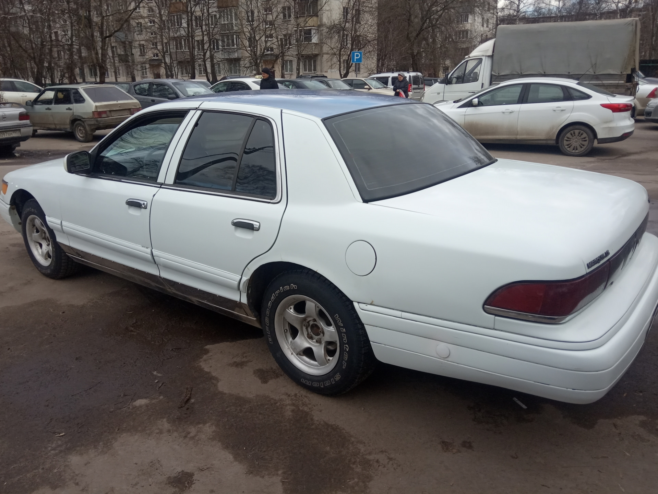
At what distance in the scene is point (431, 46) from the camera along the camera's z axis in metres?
44.2

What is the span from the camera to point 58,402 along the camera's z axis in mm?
3156

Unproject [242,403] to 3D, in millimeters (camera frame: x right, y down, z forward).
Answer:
(-490, 894, 3107)

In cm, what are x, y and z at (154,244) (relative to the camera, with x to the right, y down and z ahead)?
(-116, -2, 364)

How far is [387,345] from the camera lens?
8.75 feet

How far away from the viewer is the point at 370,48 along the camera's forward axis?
43.9m

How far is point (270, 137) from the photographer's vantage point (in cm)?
315

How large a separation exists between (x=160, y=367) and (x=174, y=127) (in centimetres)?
160

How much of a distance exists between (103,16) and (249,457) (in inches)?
1265

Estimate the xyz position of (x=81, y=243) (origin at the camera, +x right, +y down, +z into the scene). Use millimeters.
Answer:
(-1963, -31, 4324)

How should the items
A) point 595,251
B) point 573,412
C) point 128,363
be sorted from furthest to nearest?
point 128,363, point 573,412, point 595,251

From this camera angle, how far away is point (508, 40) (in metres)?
16.1

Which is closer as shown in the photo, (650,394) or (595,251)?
(595,251)

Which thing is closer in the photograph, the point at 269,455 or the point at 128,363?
the point at 269,455

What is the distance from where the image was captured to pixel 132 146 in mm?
4074

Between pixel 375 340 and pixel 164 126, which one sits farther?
pixel 164 126

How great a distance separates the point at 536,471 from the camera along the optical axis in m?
2.49

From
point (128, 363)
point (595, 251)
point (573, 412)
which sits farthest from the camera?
point (128, 363)

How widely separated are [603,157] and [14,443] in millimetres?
11796

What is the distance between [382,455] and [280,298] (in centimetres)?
98

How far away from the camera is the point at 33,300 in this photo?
4598 millimetres

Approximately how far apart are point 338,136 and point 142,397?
189cm

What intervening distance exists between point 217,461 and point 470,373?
128 centimetres
